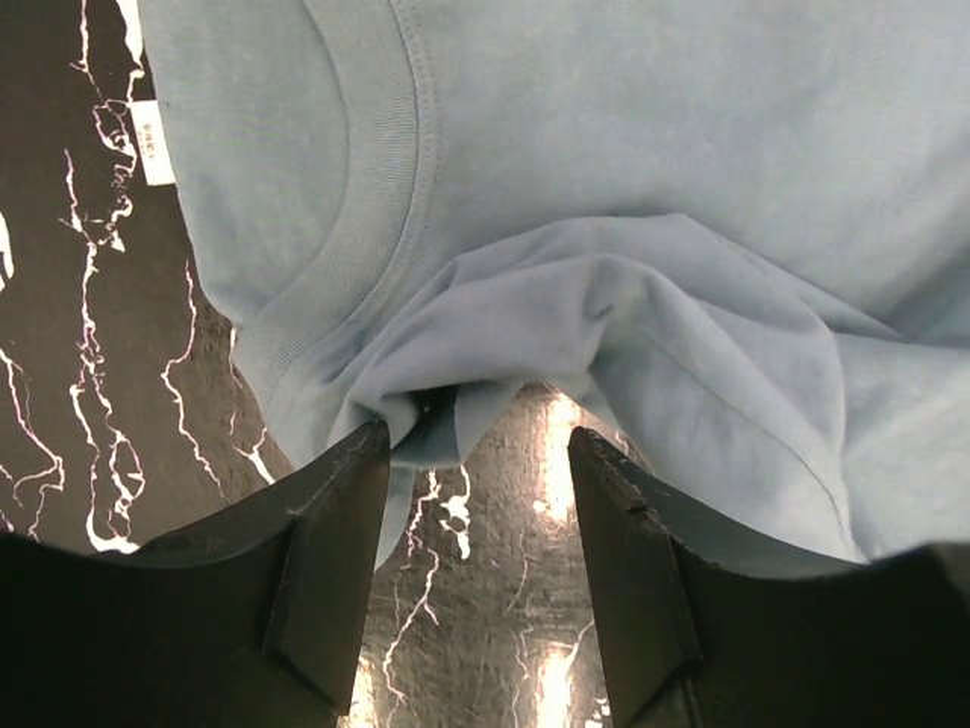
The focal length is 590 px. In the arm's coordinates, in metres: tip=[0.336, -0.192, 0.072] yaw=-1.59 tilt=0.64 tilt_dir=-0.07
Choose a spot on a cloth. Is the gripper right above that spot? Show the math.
Cloth: pixel (685, 213)
Going straight down, the gripper lands at: (477, 418)
Gap right in the image ~ 0.068 m
Gap up in the image ~ 0.060 m
Image right, in the arm's axes = (cos(yaw), sin(yaw)) = (cos(-1.59), sin(-1.59)) = (-0.019, -1.000)
Image up, in the arm's axes = (-sin(yaw), cos(yaw)) = (1.000, -0.019)
Move = gap right * image right + gap up * image up = 0.068 * (-0.019, -1.000) + 0.060 * (1.000, -0.019) = (0.059, -0.069) m
Goal = tip + move = (0.336, -0.192) + (0.059, -0.069) = (0.395, -0.261) m
Length of the move = sqrt(0.059**2 + (-0.069)**2) = 0.091 m
Lined up (within 0.02 m)? 0.091 >= 0.02, so no
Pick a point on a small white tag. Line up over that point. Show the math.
Small white tag: pixel (146, 117)
Going straight down, the gripper lands at: (477, 418)
Gap right in the image ~ -0.105 m
Gap up in the image ~ 0.086 m
Image right, in the arm's axes = (cos(yaw), sin(yaw)) = (cos(-1.59), sin(-1.59)) = (-0.019, -1.000)
Image up, in the arm's axes = (-sin(yaw), cos(yaw)) = (1.000, -0.019)
Move = gap right * image right + gap up * image up = -0.105 * (-0.019, -1.000) + 0.086 * (1.000, -0.019) = (0.088, 0.103) m
Goal = tip + move = (0.336, -0.192) + (0.088, 0.103) = (0.424, -0.089) m
Length of the move = sqrt(0.088**2 + 0.103**2) = 0.135 m
Lined up before the move (within 0.02 m)? 0.135 >= 0.02, so no
